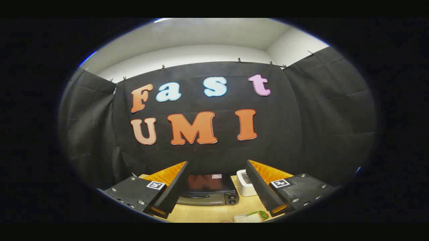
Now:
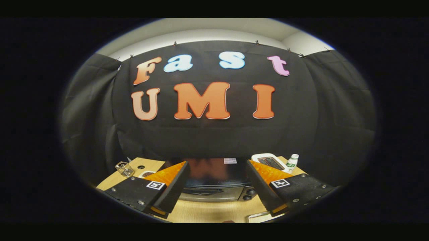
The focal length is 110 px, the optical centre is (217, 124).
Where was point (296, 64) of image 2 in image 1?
[277, 79]
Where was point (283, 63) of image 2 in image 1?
[264, 82]
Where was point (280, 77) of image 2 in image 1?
[261, 97]
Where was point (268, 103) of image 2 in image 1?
[251, 125]
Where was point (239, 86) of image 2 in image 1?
[222, 113]
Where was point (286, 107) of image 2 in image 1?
[268, 126]
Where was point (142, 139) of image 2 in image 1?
[145, 160]
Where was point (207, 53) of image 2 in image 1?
[193, 80]
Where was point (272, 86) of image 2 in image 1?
[253, 109]
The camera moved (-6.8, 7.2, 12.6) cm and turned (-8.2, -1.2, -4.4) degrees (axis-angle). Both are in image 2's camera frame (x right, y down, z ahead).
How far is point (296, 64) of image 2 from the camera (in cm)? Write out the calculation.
Same point in image 1: (277, 79)
Lens distortion: too large to triangulate
Estimated depth: about 60.6 cm
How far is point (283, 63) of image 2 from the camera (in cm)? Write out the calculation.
Same point in image 1: (264, 82)
Lens distortion: too large to triangulate
Estimated depth: about 60.6 cm
